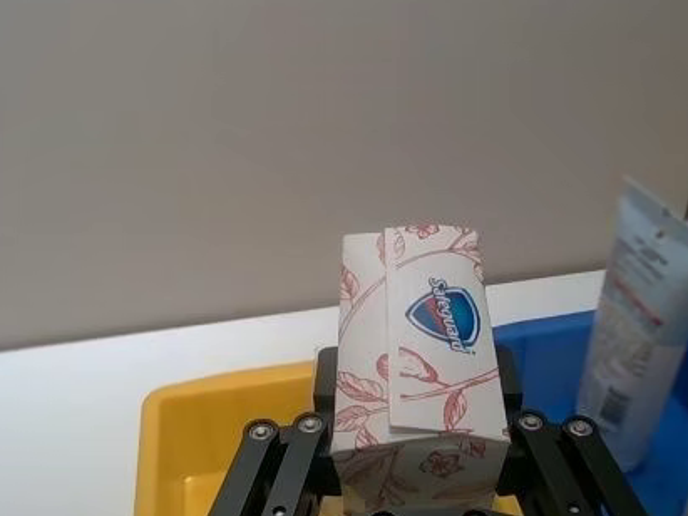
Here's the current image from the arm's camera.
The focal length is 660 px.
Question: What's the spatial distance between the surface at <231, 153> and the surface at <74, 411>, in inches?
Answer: 8.6

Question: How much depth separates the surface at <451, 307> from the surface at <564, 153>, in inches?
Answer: 14.6

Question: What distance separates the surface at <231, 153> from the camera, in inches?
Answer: 18.1

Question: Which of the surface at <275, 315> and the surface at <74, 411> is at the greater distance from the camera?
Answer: surface at <275, 315>

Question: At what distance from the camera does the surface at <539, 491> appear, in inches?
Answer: 5.3

